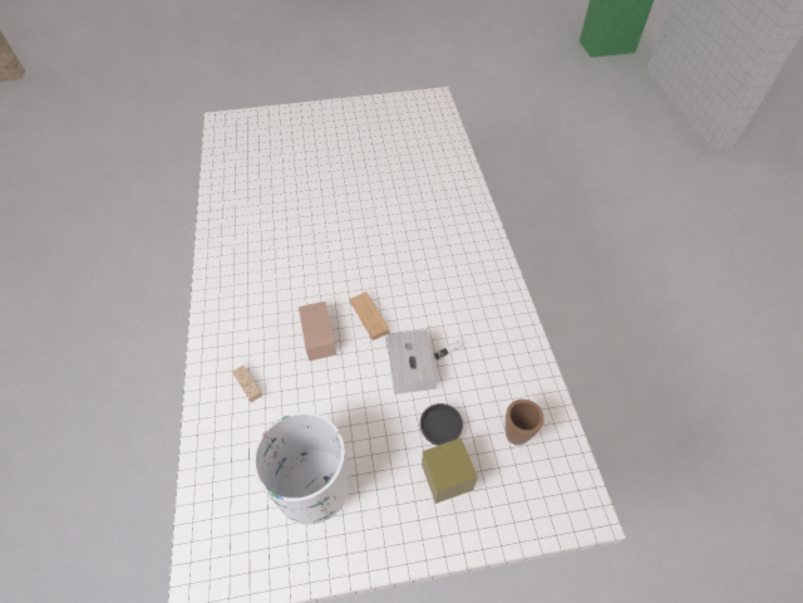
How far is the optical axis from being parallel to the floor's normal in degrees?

36°

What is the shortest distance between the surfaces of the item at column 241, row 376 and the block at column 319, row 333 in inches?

3.1 in

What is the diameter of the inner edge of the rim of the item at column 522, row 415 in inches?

1.4 in

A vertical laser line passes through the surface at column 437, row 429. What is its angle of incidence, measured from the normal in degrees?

0°

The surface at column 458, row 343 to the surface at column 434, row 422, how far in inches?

4.8 in

